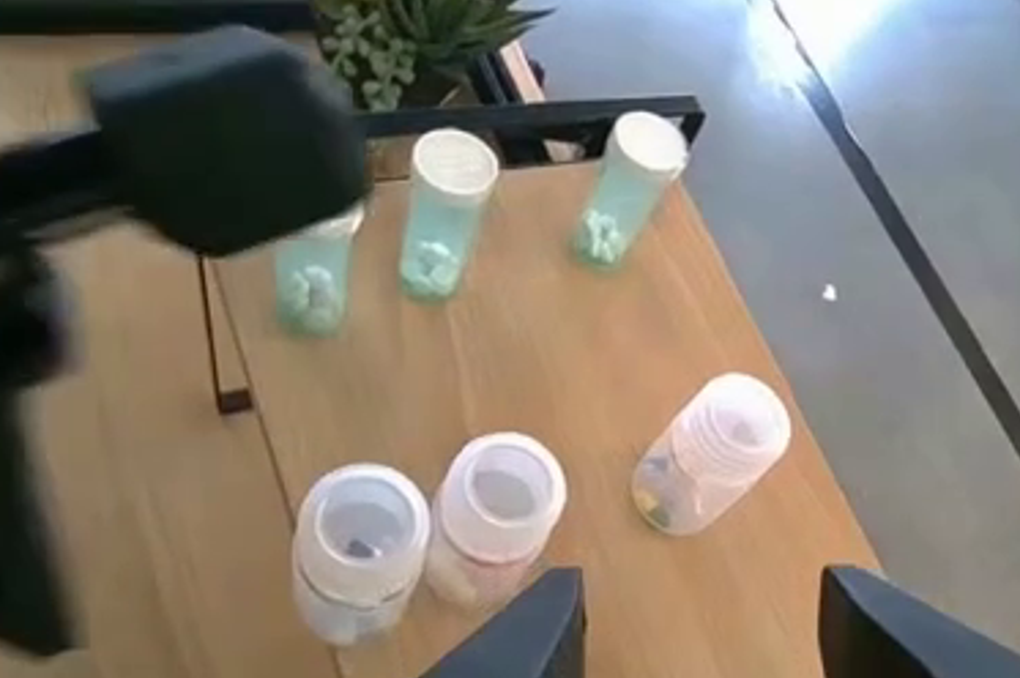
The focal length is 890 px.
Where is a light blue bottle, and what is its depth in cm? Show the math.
Pixel: (455, 165)
Edge pixels: (410, 205), (478, 227)
Span in pixels = √((478 − 410)² + (227 − 205)²) = 71 px
Physical span ≈ 2.2 cm
Depth = focal length × physical span / span in pixels = 890 × 2.2 / 71 = 27.6 cm
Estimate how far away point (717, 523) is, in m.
0.326
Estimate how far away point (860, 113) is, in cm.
218.2
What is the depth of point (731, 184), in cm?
191.8
